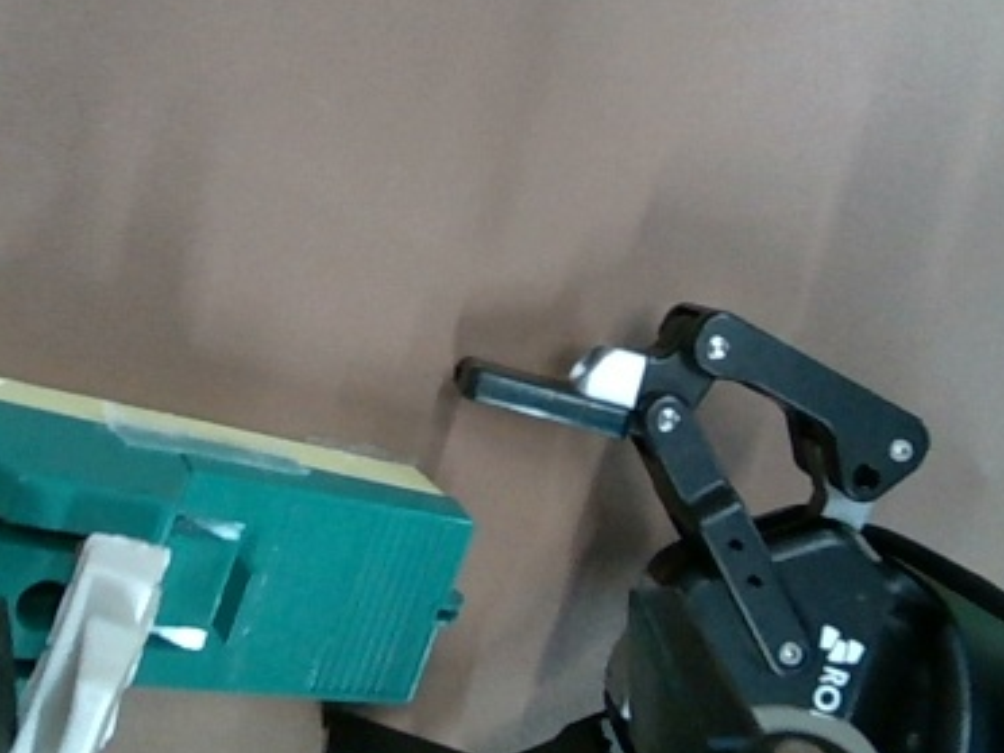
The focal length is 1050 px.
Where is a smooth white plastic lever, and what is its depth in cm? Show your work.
Location: (101, 630)
Edges: (37, 668), (117, 699)
Apparent size = √((117 - 37)² + (699 - 668)²) = 86 px
Physical size ≈ 1.2 cm
Depth = focal length × physical size / apparent size = 1050 × 1.2 / 86 = 14.7 cm
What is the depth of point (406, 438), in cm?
24.6
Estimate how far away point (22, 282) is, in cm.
20.1
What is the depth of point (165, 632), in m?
0.192
